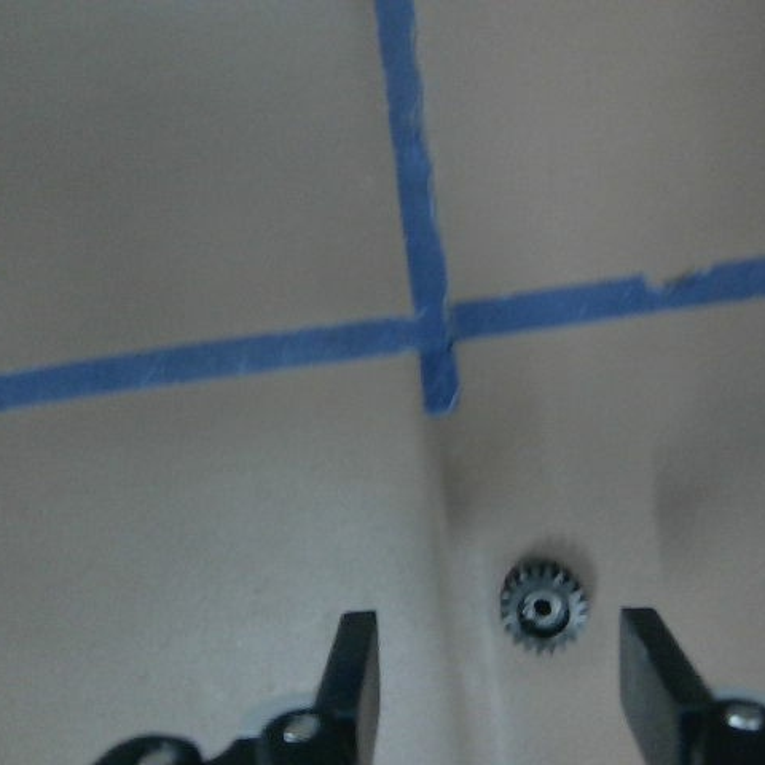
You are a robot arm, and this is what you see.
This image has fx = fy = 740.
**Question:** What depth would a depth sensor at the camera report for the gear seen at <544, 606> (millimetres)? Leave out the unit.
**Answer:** 193

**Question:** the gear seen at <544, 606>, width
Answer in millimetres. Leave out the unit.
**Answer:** 22

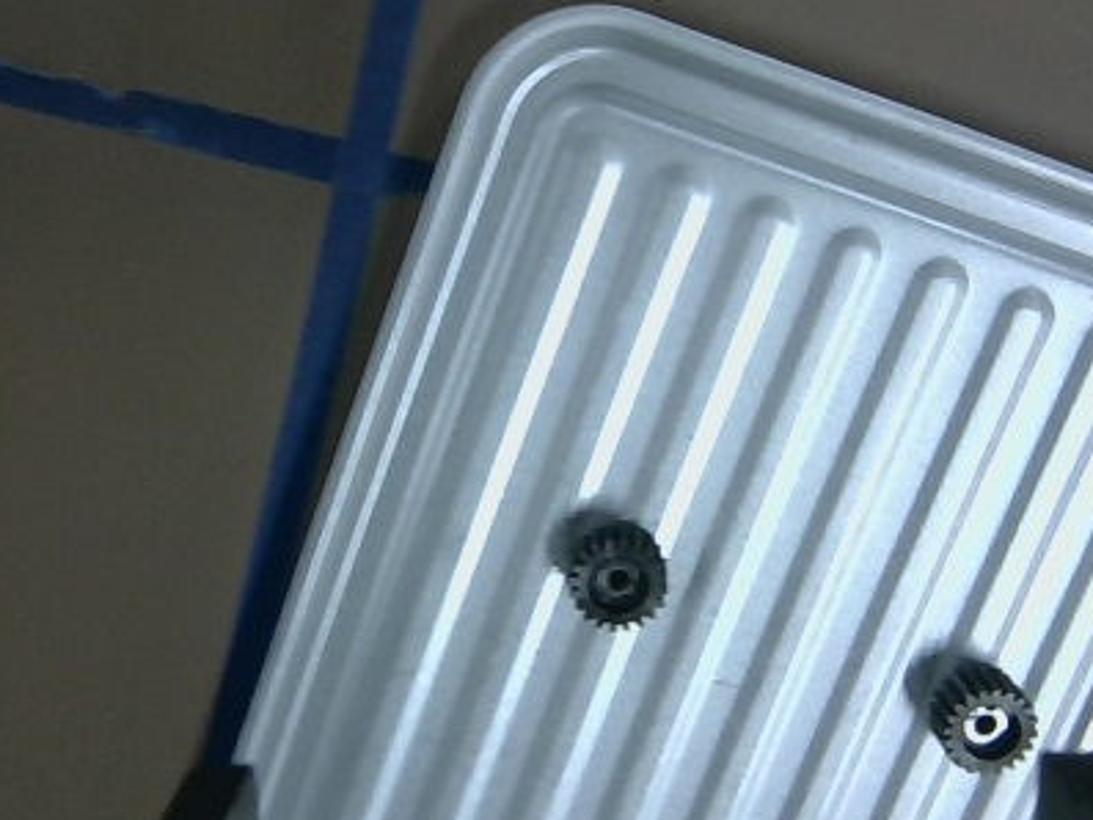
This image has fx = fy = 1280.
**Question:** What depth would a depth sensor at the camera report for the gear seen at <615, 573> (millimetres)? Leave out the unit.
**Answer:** 284

